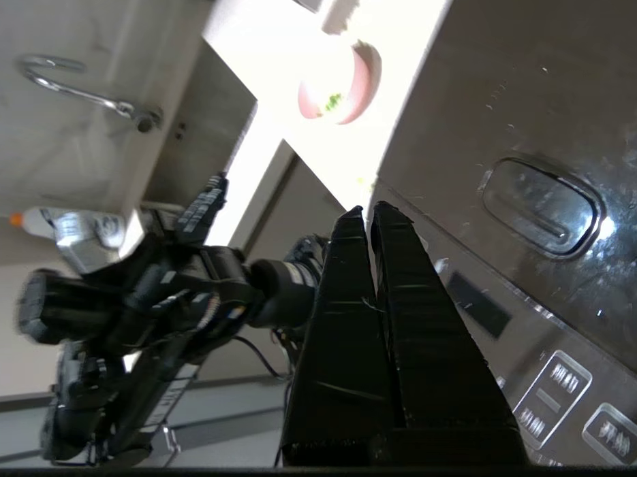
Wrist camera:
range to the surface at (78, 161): 1.251 meters
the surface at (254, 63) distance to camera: 0.803 meters
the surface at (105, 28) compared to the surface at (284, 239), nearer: The surface at (284, 239)
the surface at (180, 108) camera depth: 1.158 meters
